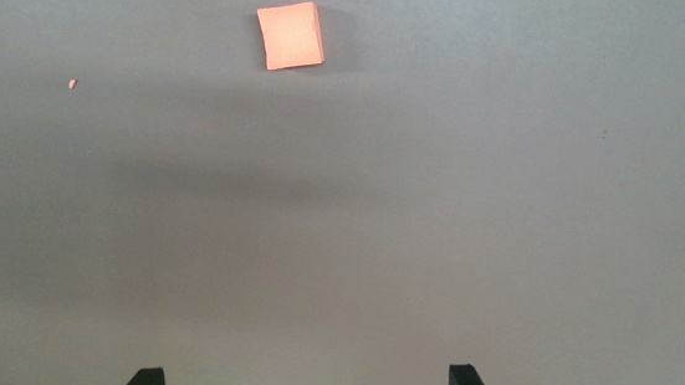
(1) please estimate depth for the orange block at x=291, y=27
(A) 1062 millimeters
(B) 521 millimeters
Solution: (B) 521 millimeters
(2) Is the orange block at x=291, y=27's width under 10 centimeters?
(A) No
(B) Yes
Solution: (B) Yes
